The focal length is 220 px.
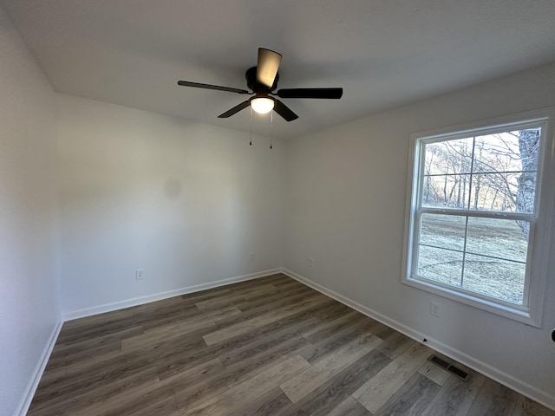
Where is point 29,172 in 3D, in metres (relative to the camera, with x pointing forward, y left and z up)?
(1.60, 1.79, 0.25)

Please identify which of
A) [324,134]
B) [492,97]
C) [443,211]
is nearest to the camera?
[492,97]

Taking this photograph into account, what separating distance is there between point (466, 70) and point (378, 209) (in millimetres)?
1418

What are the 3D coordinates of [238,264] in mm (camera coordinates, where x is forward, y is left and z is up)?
(3590, 626, -921)

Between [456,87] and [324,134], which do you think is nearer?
[456,87]

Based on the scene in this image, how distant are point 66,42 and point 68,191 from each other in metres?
1.52

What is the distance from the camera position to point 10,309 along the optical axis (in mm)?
1299

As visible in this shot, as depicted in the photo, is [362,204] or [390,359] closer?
[390,359]

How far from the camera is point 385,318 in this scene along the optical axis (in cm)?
251

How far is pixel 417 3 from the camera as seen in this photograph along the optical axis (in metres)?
1.12

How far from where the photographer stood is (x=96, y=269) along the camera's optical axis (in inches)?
99.3

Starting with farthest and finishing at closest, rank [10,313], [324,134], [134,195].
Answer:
1. [324,134]
2. [134,195]
3. [10,313]

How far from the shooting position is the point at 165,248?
9.64ft

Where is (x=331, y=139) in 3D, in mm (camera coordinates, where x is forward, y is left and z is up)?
(3127, -765, 973)

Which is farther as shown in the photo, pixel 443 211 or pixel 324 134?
pixel 324 134

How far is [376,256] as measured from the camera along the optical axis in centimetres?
261

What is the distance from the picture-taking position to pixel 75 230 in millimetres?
2402

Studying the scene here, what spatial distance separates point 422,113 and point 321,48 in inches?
52.7

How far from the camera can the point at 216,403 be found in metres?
1.52

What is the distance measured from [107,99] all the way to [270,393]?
319 centimetres

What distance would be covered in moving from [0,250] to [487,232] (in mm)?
3351

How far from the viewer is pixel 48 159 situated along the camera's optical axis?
2.05 m

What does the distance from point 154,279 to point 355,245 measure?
2646 mm
